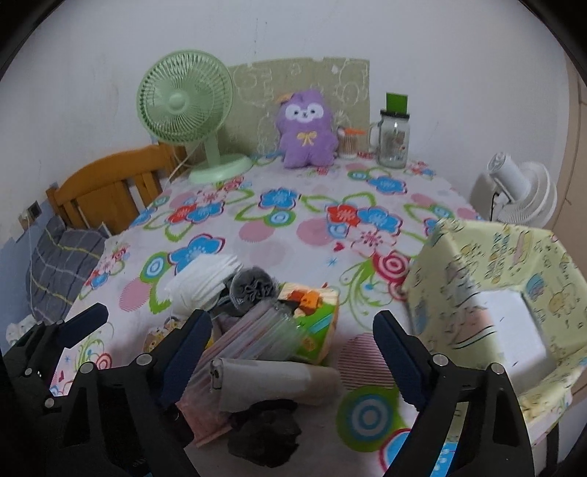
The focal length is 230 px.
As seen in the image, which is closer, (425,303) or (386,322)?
(386,322)

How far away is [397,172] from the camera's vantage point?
0.462 metres

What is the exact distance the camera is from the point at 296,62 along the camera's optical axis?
436mm

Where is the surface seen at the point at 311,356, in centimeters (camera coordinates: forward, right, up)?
(15.3, 1.4, -7.6)

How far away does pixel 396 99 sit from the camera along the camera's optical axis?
37.7 centimetres

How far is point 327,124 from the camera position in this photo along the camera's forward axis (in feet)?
1.541

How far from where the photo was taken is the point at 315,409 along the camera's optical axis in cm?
14.3

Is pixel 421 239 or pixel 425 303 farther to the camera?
pixel 421 239

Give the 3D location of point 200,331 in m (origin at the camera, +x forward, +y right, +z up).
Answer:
(0.099, -0.044, -0.039)

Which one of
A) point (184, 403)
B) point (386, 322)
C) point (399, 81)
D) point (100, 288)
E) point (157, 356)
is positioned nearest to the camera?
point (157, 356)

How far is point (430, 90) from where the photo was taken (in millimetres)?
433

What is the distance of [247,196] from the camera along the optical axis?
41.3 cm

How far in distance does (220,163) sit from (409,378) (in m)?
0.575

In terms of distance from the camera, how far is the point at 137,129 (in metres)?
0.539

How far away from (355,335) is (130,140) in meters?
0.850

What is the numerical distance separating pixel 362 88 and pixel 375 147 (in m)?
0.180

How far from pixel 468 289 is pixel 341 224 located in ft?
0.746

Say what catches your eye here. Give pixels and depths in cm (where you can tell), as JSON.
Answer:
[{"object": "black cloth", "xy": [263, 437], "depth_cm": 9.4}, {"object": "yellow-green fabric bin", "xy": [495, 294]}, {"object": "green tissue pack", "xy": [316, 319], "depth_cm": 17.6}, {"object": "purple plush", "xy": [306, 128], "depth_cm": 45.7}, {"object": "rolled pale sheet", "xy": [271, 382], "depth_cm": 11.9}, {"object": "white fan", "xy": [521, 195]}]
